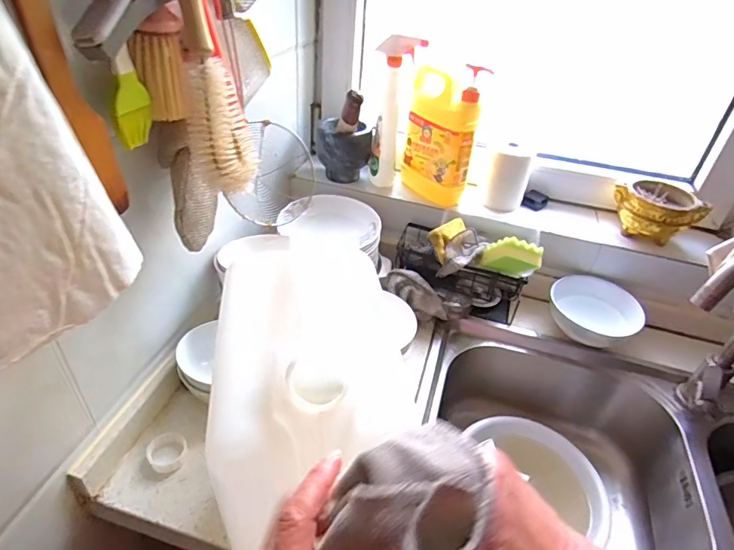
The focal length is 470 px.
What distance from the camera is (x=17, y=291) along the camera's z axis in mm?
201

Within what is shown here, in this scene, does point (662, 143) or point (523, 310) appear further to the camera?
point (662, 143)

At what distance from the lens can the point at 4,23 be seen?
0.584ft

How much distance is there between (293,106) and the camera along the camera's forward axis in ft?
2.82

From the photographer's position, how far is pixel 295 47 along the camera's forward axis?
81.1 centimetres

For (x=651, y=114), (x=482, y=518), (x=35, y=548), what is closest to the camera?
(x=482, y=518)

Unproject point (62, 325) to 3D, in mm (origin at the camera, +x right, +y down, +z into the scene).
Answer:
(-145, 24, 224)

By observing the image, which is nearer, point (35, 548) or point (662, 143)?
point (35, 548)

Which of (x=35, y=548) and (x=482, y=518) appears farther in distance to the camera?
(x=35, y=548)

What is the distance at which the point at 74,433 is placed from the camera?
51.6 centimetres

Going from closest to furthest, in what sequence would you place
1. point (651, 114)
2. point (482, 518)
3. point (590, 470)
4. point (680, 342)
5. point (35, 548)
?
point (482, 518) < point (35, 548) < point (590, 470) < point (680, 342) < point (651, 114)

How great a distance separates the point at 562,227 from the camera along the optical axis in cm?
87.8

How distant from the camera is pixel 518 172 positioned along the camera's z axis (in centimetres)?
82.8

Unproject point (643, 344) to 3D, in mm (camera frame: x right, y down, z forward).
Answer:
(479, 121, 810)

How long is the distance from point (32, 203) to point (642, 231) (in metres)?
0.84

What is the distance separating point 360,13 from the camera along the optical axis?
0.83 meters

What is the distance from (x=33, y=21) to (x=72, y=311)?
0.730ft

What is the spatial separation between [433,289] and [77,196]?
0.63 metres

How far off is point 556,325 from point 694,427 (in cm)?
23.9

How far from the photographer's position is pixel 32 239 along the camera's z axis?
202 mm

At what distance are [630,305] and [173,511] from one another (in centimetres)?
74.8

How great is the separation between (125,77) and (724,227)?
95.1 cm

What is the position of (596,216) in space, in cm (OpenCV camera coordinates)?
(42.3, -10.8, 86.3)
